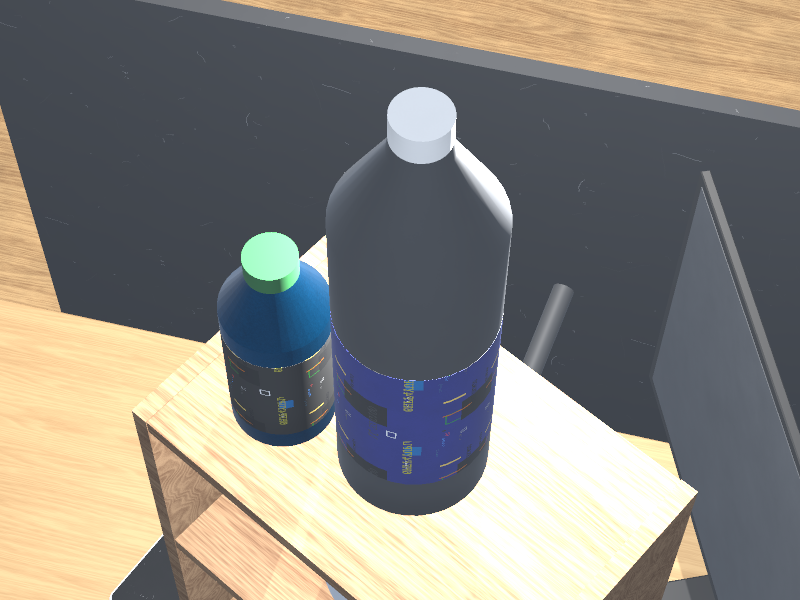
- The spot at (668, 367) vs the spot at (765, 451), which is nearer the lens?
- the spot at (765, 451)
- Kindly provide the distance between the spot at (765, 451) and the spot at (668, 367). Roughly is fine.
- 0.3 meters
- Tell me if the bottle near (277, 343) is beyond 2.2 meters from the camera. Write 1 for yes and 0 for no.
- 0
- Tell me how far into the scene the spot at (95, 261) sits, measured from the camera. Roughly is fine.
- 2.1 meters
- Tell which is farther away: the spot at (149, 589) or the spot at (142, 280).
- the spot at (142, 280)
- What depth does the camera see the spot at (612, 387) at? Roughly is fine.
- 2.1 meters
